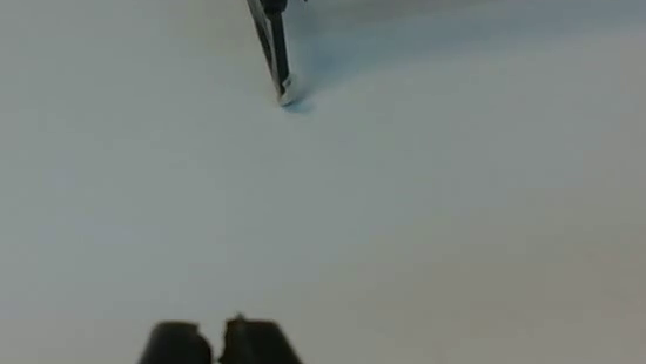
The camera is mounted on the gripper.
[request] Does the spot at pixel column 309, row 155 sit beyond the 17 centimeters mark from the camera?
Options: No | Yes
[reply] Yes
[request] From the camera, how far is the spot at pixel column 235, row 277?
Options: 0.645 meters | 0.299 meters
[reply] 0.299 meters
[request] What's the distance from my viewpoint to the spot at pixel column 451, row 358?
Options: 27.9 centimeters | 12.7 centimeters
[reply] 27.9 centimeters
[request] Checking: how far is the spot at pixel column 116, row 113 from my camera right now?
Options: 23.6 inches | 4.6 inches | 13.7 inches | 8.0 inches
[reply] 13.7 inches
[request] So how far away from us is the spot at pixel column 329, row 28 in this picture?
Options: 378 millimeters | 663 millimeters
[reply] 378 millimeters
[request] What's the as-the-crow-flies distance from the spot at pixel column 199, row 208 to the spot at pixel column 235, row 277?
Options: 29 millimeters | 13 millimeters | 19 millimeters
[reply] 29 millimeters
